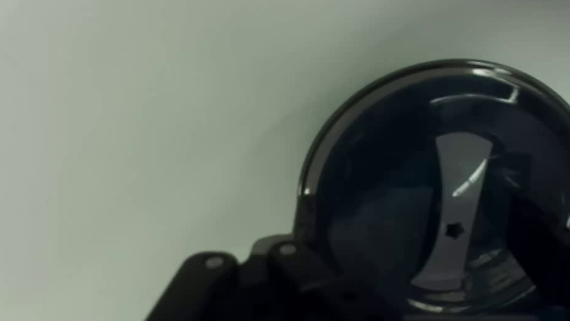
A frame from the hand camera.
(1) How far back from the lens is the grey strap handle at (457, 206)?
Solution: Approx. 16.9 cm
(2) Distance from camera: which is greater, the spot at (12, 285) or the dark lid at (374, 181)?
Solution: The spot at (12, 285)
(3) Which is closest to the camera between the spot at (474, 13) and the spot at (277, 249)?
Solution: The spot at (277, 249)
